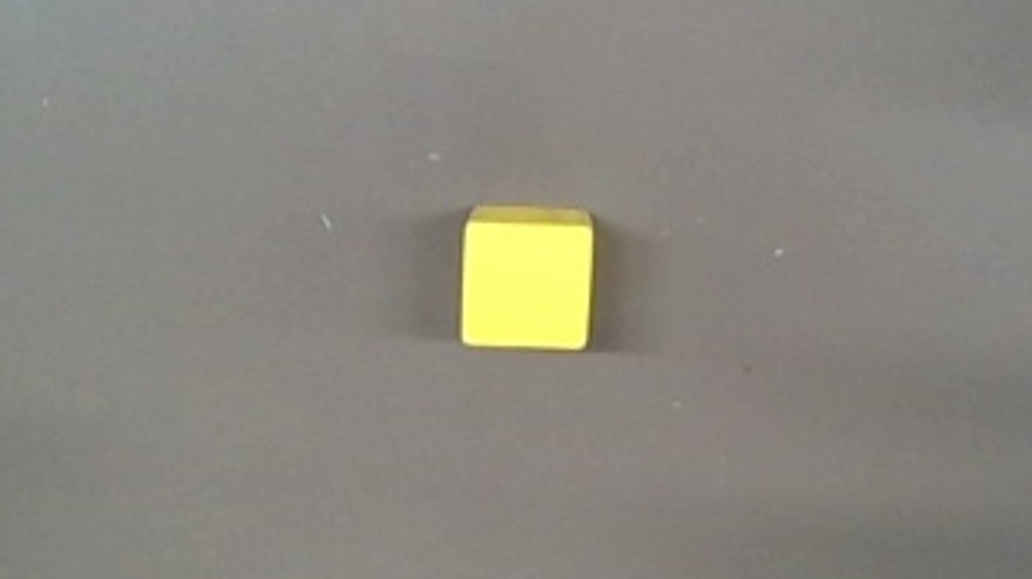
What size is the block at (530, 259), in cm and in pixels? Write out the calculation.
Physical size ≈ 5.6 cm
Edges: (530, 207), (530, 351)
Size in pixels = 351 - 207 = 144 px
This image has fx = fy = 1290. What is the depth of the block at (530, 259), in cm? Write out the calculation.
Distance from the camera = focal length · physical size / size in pixels = 1290 · 5.6 / 144 = 50.2 cm
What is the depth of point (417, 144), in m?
0.544
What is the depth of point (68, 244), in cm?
55.6
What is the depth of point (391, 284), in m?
0.555
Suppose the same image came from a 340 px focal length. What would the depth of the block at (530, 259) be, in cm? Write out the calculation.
Distance from the camera = focal length · physical size / size in pixels = 340 · 5.6 / 144 = 13.2 cm
